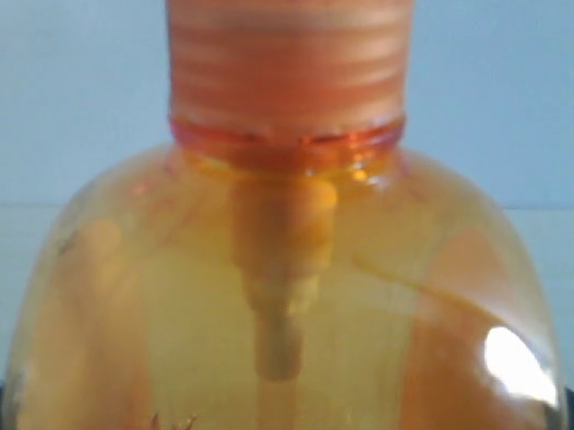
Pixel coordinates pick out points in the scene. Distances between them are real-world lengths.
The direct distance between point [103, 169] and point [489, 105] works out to 359mm.
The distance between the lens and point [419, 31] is 449mm.
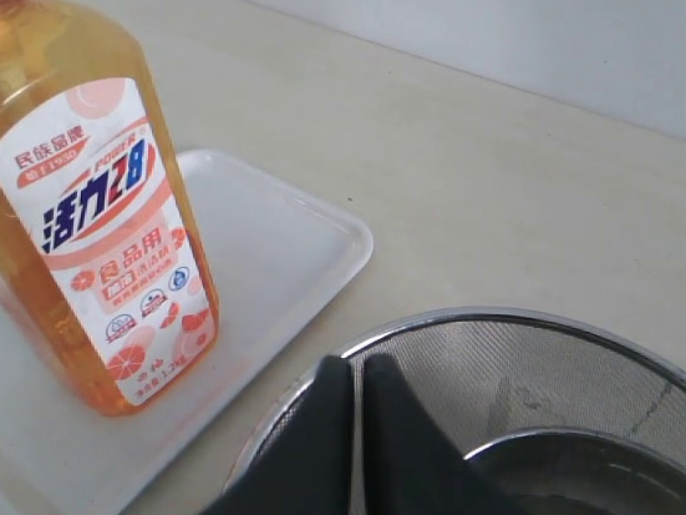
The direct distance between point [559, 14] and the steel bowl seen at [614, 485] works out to 381mm.
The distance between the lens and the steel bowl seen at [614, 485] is 253mm.
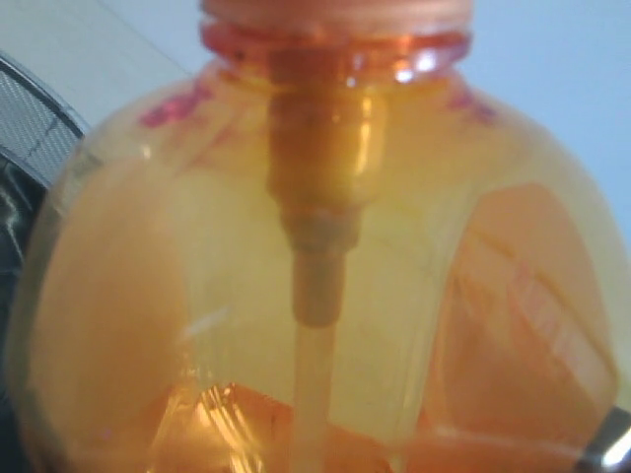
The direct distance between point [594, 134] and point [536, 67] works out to 84mm.
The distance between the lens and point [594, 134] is 449mm.
